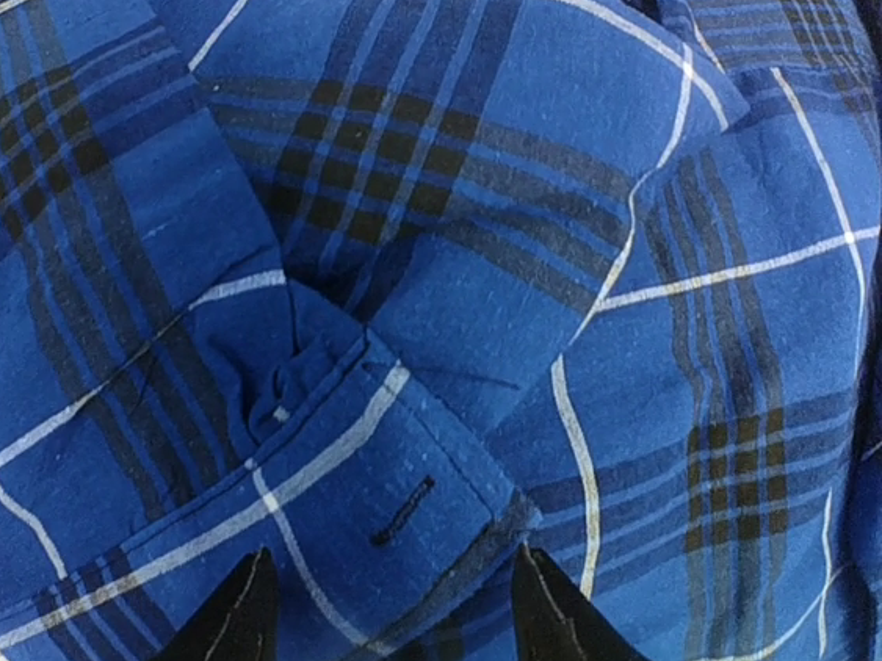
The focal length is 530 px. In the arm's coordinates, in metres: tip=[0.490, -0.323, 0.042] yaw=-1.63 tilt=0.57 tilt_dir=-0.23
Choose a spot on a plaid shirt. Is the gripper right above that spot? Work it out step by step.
Plaid shirt: pixel (386, 273)
Going straight down, the gripper lands at: (393, 572)
Error right in the image ≈ -0.001 m
Error up in the image ≈ 0.061 m
Image right, in the arm's axes = (cos(yaw), sin(yaw)) = (cos(-1.63), sin(-1.63)) = (-0.059, -0.998)
Image up, in the arm's axes = (-sin(yaw), cos(yaw)) = (0.998, -0.059)
Move = error right × image right + error up × image up = -0.001 × (-0.059, -0.998) + 0.061 × (0.998, -0.059) = (0.061, -0.003) m
Target = tip + move = (0.490, -0.323) + (0.061, -0.003) = (0.551, -0.326) m
Length of the move = √(0.061² + (-0.003)²) = 0.061 m
Lined up (within 0.02 m)? 0.061 ≥ 0.02, so no
